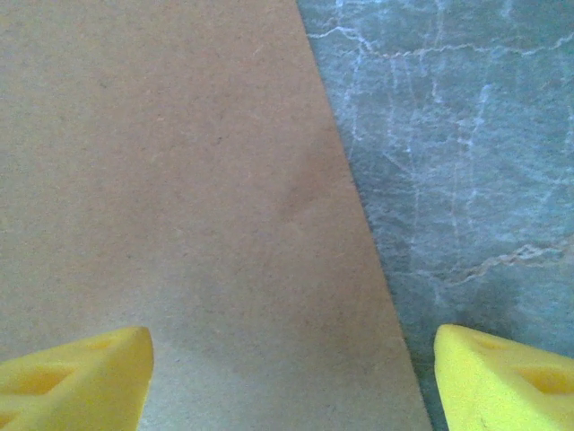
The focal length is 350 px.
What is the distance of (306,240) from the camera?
0.098 meters

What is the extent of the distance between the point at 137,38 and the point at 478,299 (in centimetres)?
12.1

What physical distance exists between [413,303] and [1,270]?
134 mm

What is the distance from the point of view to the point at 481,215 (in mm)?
89

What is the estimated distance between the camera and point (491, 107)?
0.283 feet

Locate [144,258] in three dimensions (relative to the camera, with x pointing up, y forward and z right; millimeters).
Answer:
(-14, 108, -45)

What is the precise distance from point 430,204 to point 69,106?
11.2 cm

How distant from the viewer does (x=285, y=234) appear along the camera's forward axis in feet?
0.325

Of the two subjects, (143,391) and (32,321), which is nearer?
(143,391)

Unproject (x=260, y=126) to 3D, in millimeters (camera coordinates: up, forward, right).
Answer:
(24, 98, -8)

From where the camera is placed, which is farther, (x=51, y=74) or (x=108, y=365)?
(x=51, y=74)

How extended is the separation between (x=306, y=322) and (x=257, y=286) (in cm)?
1.7

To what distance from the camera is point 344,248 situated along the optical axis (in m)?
0.096

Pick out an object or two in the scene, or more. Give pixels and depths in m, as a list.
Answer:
- board (179, 180): 0.104 m

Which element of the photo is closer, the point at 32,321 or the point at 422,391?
the point at 422,391

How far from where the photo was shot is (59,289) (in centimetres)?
11.5

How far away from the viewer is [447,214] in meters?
0.090

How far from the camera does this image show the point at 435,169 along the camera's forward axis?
0.295 feet
